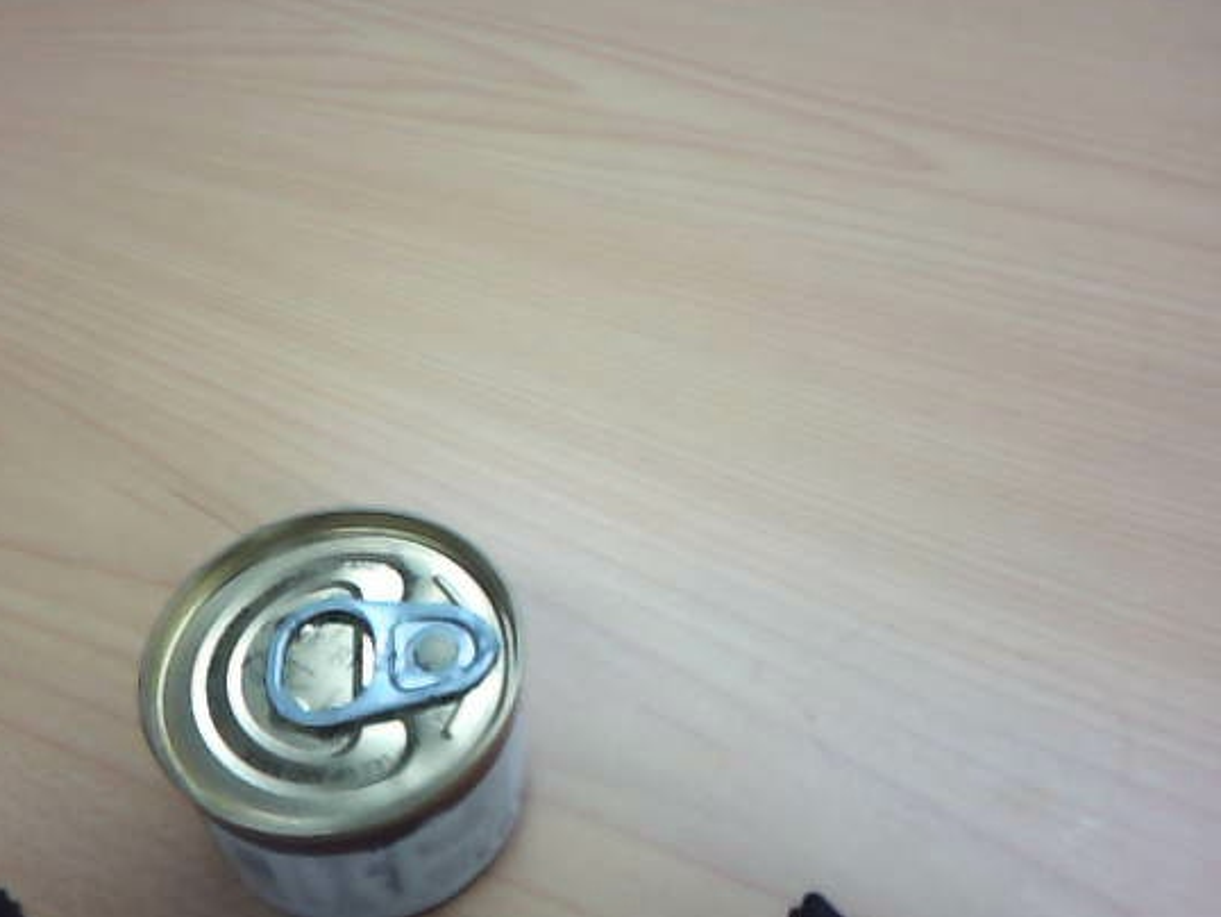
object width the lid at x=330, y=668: 5.3 centimetres
